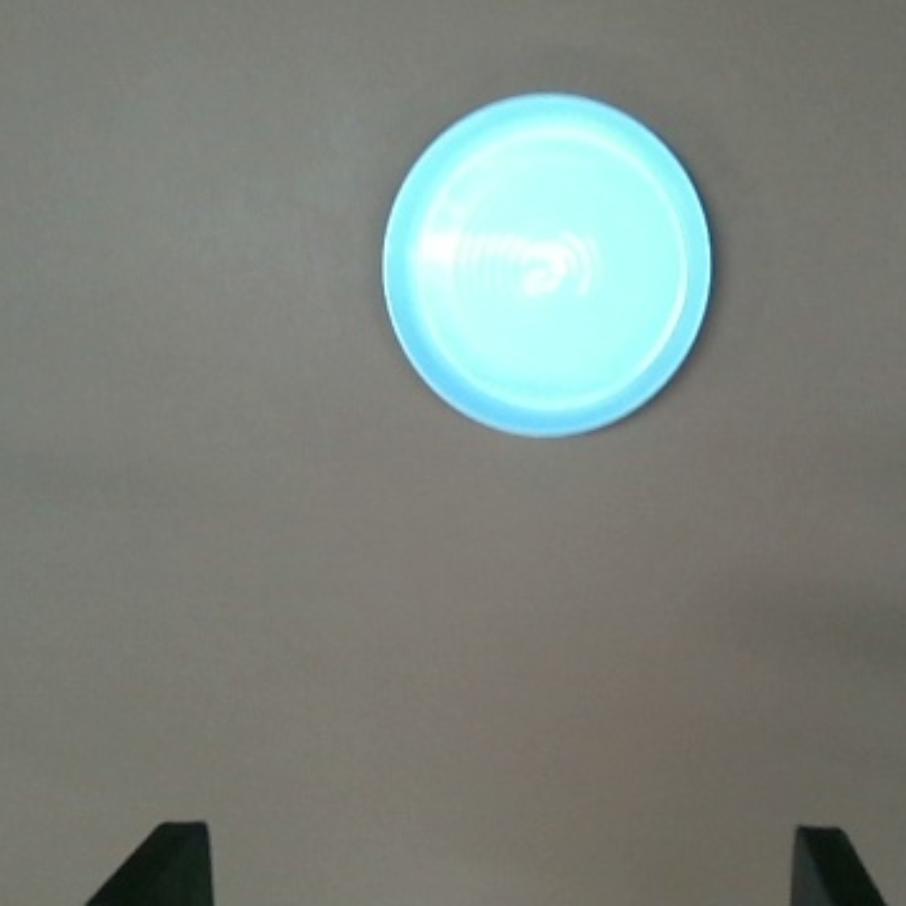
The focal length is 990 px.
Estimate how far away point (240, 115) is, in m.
0.57
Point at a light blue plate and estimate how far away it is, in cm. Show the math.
Location: (545, 232)
Edge pixels: (547, 95), (547, 436)
Apparent size = 436 - 95 = 341 px
Real size ≈ 18.7 cm
Distance = focal length * real size / apparent size = 990 * 18.7 / 341 = 54.3 cm
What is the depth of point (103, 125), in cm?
58.7
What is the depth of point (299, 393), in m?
0.60
